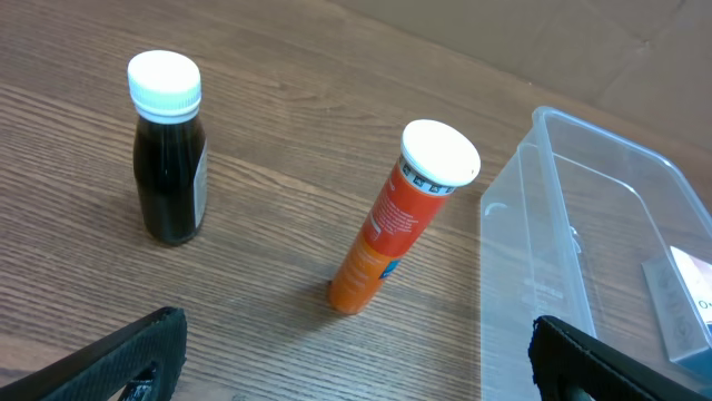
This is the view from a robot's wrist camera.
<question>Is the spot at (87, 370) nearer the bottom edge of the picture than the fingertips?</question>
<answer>Yes.</answer>
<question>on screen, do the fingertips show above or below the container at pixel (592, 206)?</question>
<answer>Below.</answer>
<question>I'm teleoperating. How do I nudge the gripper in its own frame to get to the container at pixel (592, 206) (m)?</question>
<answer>right 0.227, then down 0.085, then forward 0.239</answer>
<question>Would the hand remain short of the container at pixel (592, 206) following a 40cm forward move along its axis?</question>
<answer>No.</answer>
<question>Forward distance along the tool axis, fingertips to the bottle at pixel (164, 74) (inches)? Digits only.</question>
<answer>3.8</answer>
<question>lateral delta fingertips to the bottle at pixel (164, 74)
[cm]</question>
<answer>left 8.5</answer>
